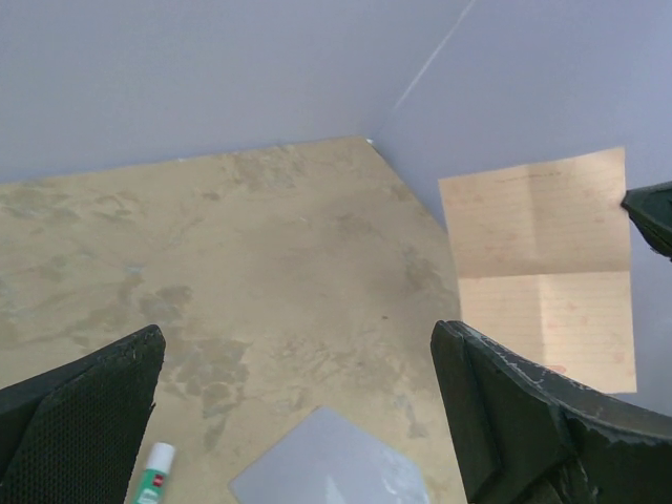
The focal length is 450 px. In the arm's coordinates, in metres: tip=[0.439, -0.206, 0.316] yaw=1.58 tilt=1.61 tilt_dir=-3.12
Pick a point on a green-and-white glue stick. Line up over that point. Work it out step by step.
Green-and-white glue stick: at (160, 454)
Going straight down, the gripper lands: below the image
Error right in the image ≈ 0.004 m
Error up in the image ≈ 0.053 m
Image right, in the arm's axes = (cos(yaw), sin(yaw)) = (cos(1.58), sin(1.58)) = (-0.009, 1.000)
Image up, in the arm's axes = (-sin(yaw), cos(yaw)) = (-1.000, -0.009)
Move = error right · image right + error up · image up = 0.004 · (-0.009, 1.000) + 0.053 · (-1.000, -0.009) = (-0.053, 0.004) m
Target = tip + move = (0.439, -0.206) + (-0.053, 0.004) = (0.386, -0.202) m
Length of the move = √((-0.053)² + 0.004²) = 0.053 m
Lined up to begin with (within 0.02 m)? 0.053 ≥ 0.02, so no
